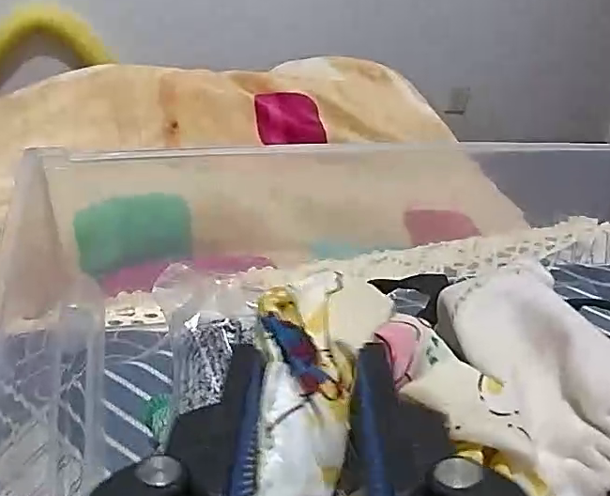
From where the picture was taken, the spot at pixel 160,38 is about 54.4 in away.
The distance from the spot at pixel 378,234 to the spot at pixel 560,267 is 4.3 in.
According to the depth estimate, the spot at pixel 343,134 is 28.1 in from the camera.
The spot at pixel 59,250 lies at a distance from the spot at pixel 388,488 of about 6.0 in.
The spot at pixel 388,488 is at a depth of 3.1 in.
